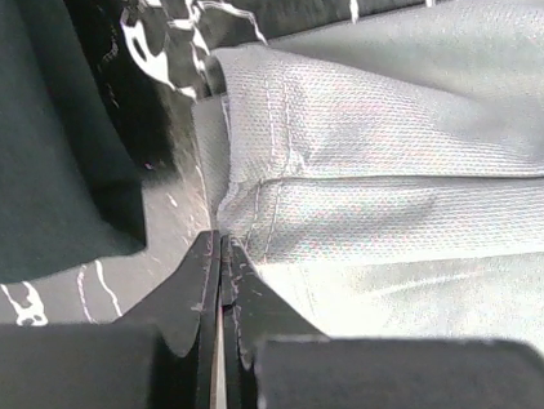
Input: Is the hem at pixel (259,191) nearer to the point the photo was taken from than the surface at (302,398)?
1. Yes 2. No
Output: 2
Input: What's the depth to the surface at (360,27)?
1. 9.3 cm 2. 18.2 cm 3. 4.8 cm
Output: 2
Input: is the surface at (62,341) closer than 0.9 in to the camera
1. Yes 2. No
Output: 2
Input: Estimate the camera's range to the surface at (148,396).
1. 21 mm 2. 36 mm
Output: 2
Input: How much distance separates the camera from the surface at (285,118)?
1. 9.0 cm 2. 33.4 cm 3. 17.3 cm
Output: 3
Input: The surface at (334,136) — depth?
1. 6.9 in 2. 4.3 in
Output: 1
